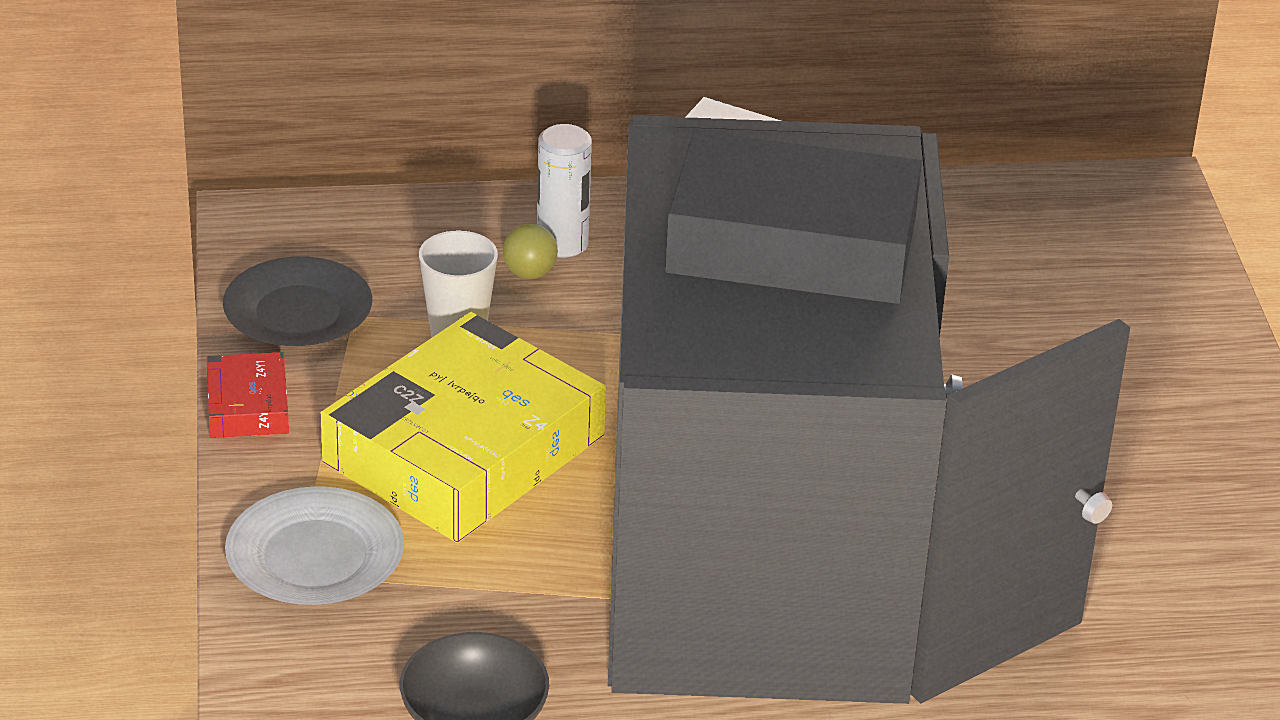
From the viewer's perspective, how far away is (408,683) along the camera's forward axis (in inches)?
105.42

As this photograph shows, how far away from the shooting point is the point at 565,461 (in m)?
2.950

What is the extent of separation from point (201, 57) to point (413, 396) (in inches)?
20.38

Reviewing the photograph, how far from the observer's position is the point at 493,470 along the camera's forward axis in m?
2.854

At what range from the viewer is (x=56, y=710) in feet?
12.387

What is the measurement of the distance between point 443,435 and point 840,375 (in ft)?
1.615

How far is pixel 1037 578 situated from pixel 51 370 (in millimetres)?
1948

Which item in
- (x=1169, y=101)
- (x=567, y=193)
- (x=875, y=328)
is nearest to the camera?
(x=875, y=328)

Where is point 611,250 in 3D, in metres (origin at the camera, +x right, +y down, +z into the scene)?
(-0.029, -0.112, 3.223)

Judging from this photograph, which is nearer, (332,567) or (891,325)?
(891,325)

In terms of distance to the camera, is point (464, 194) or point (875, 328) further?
point (464, 194)

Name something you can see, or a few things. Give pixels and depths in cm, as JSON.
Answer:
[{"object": "box", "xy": [793, 216], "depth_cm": 259.7}]

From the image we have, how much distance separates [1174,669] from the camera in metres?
2.764

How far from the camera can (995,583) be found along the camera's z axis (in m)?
2.682

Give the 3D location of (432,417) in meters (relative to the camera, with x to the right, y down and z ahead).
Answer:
(-0.191, 0.053, 2.902)

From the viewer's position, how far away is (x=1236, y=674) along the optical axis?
2.761 meters

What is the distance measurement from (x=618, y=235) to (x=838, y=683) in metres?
0.702

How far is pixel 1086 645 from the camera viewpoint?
2784 millimetres
